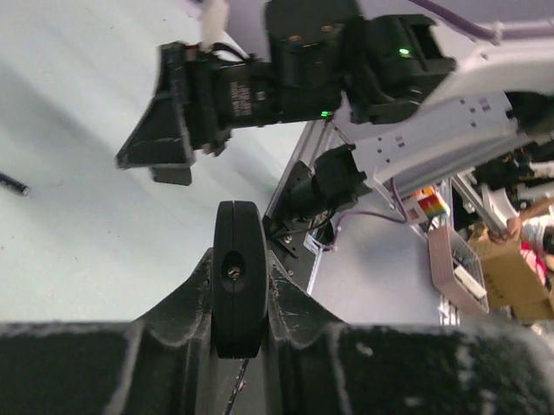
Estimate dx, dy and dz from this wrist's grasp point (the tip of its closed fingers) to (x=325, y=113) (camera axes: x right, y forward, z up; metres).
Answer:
(0.056, 0.187, 0.103)

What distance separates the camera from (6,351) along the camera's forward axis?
31mm

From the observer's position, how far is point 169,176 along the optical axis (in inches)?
19.47

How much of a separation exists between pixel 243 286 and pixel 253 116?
267 mm

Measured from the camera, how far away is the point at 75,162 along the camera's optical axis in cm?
41.4

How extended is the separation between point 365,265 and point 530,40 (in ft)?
1.538

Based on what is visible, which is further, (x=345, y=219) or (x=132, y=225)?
(x=345, y=219)

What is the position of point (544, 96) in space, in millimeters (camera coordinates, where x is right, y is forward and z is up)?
(289, 426, 121)

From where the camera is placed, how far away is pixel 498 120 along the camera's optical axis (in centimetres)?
45.8

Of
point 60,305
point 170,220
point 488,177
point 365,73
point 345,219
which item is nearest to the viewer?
point 365,73

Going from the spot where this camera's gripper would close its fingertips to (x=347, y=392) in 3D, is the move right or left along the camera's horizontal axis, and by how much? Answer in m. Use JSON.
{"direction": "right", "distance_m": 0.020}

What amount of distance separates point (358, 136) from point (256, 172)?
1.151ft

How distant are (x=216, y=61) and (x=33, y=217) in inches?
9.52

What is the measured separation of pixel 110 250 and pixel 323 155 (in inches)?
13.10

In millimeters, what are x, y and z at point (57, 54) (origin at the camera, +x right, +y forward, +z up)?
(-282, 453, 196)

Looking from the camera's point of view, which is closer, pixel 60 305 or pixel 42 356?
pixel 42 356

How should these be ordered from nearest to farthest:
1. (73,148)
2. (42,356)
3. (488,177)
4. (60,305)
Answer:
(42,356) < (60,305) < (73,148) < (488,177)

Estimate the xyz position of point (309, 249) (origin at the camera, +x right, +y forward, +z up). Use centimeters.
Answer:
(5.3, 63.7, -7.1)

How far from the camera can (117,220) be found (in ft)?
1.385

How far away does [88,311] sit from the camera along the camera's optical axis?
36.2 cm

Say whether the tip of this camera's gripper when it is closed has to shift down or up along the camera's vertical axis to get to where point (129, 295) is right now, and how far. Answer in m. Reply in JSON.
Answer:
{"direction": "down", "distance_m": 0.078}

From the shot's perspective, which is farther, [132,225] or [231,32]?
[231,32]

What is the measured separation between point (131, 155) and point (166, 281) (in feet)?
0.555

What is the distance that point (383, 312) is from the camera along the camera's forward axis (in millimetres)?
720

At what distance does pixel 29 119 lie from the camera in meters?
0.395

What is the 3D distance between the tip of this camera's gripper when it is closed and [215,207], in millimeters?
396

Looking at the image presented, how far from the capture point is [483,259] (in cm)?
297.4
